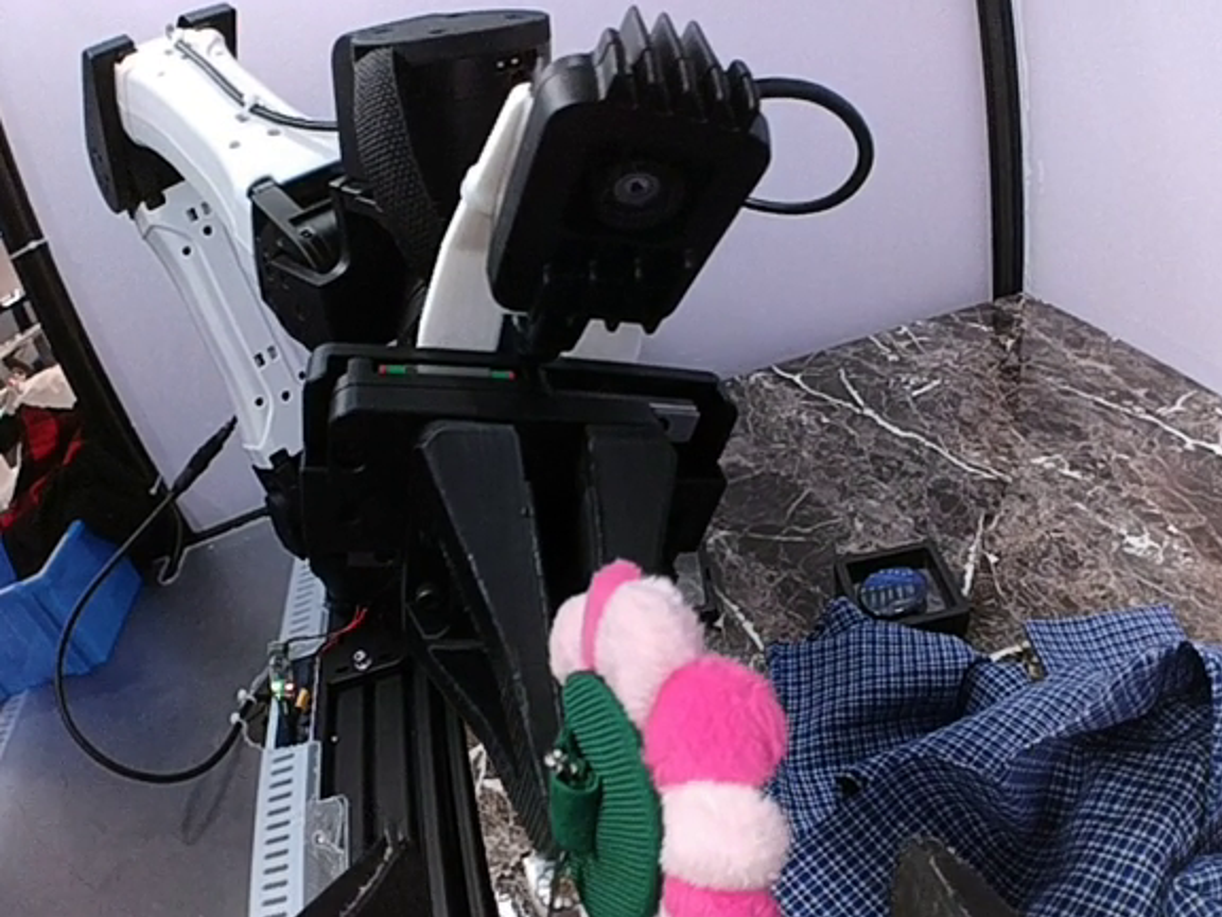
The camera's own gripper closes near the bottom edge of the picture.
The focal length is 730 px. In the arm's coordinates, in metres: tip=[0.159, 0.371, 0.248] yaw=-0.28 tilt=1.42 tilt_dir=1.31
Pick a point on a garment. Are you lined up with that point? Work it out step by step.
Garment: at (1153, 797)
Spot straight below the gripper: (662, 880)
Offset right in the picture ~ 0.157 m
Offset up in the picture ~ 0.065 m
Picture right, in the arm's axes = (cos(yaw), sin(yaw)) = (cos(-0.28), sin(-0.28)) = (0.961, -0.276)
Picture up, in the arm's axes = (-sin(yaw), cos(yaw)) = (0.276, 0.961)
Move = offset right * picture right + offset up * picture up = 0.157 * (0.961, -0.276) + 0.065 * (0.276, 0.961) = (0.169, 0.019) m
Target = tip + move = (0.159, 0.371) + (0.169, 0.019) = (0.328, 0.390) m
Distance to move = sqrt(0.169**2 + 0.019**2) = 0.170 m
Lined up (within 0.02 m)? 0.170 >= 0.02, so no
